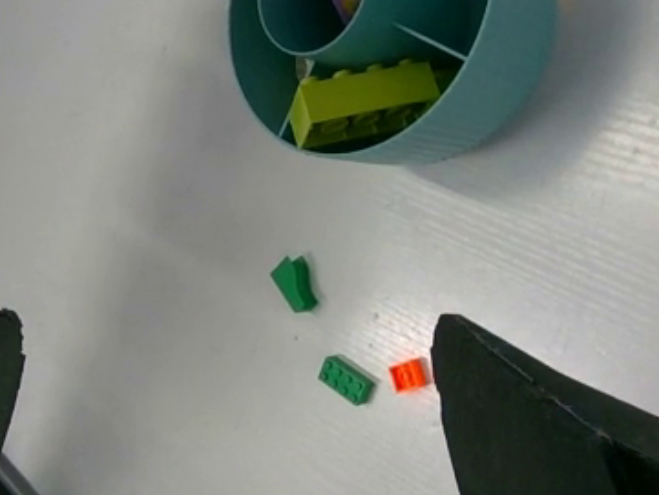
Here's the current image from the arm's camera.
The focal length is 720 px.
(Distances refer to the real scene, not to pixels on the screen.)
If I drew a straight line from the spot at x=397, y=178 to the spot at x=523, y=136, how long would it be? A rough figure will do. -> It's about 76 mm.
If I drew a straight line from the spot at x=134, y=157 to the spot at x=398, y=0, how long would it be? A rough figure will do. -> It's about 320 mm.
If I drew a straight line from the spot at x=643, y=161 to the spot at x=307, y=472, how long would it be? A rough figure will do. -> It's about 272 mm.
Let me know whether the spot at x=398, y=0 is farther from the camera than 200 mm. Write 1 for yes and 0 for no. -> 1
